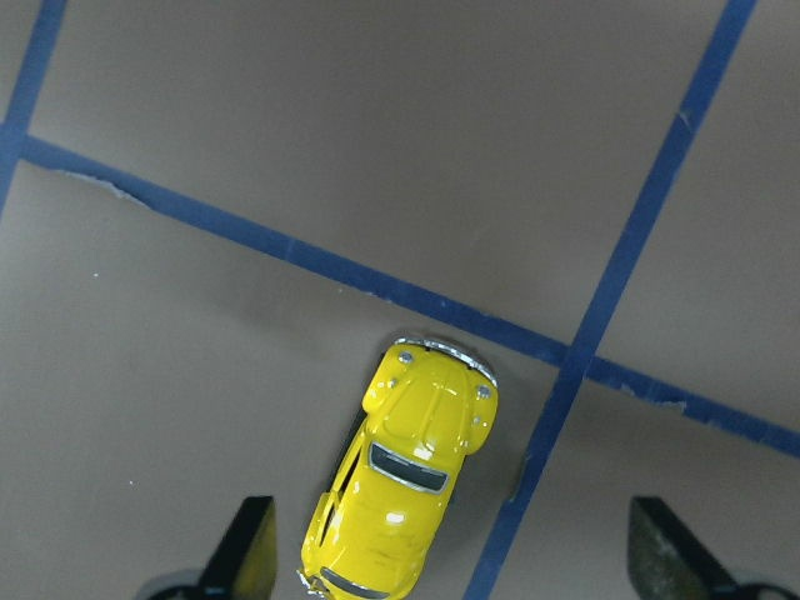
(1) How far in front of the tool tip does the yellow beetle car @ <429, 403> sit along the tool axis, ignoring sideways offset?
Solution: 37 millimeters from the fingertips.
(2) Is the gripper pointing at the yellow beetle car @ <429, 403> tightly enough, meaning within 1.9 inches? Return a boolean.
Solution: true
